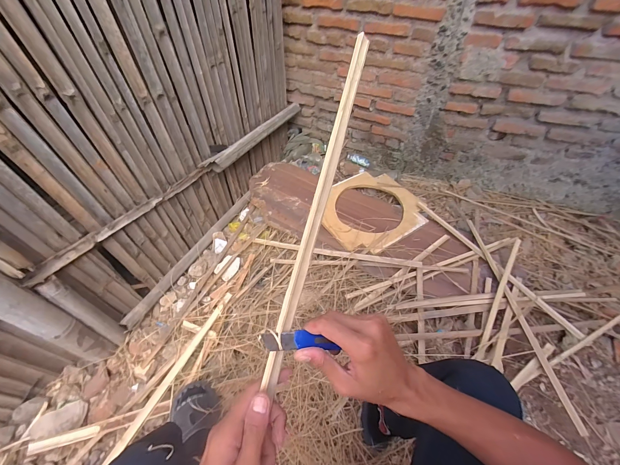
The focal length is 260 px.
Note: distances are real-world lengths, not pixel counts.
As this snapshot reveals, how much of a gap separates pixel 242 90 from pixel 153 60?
1.373ft

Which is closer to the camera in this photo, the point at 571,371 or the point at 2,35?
the point at 2,35

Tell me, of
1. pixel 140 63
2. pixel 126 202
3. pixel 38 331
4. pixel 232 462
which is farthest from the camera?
pixel 126 202

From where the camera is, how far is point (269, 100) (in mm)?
1344

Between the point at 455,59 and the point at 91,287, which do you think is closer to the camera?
the point at 91,287

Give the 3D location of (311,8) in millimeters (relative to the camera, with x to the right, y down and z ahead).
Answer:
(7, -1057, 1240)

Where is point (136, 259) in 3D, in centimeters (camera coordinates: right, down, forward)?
(-60.9, 9.3, 92.4)

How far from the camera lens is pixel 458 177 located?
4.826 ft

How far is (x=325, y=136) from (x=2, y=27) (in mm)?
1352

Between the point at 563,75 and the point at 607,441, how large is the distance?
1.269m

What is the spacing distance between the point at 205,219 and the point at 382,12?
1200 millimetres

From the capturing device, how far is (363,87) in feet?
4.697

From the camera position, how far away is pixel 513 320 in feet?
2.959

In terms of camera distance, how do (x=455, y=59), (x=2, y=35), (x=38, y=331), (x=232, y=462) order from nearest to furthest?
(x=232, y=462) < (x=2, y=35) < (x=38, y=331) < (x=455, y=59)

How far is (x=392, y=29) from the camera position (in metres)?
1.181

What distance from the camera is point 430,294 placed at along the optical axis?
0.996m

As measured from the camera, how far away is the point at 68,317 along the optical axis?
730mm

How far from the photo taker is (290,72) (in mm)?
1462

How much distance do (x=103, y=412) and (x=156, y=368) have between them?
6.28 inches

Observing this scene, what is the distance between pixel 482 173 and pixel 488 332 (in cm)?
89.2

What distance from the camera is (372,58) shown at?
4.356 ft

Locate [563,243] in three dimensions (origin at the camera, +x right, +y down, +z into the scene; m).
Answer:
(1.147, 0.049, 1.191)
